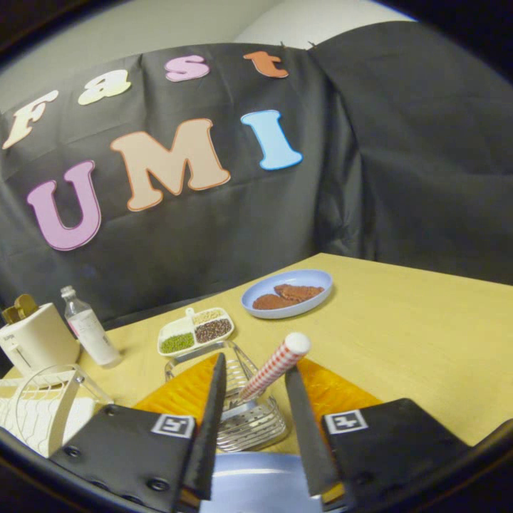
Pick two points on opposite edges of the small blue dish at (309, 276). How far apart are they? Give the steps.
Actual span ≈ 20.3 cm
Edges: (243, 305), (332, 283)
Span in the image = √((332 - 243)² + (305 - 283)²) = 92 px
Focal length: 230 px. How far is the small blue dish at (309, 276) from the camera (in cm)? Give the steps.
Distance = focal length · actual span / span in the image = 230 · 20.3 / 92 = 50.8 cm
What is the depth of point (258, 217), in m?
0.819
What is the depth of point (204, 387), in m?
0.102
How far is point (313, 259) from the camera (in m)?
0.730
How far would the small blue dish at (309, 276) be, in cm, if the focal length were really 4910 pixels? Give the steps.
Distance = focal length · actual span / span in the image = 4910 · 20.3 / 92 = 1083.4 cm
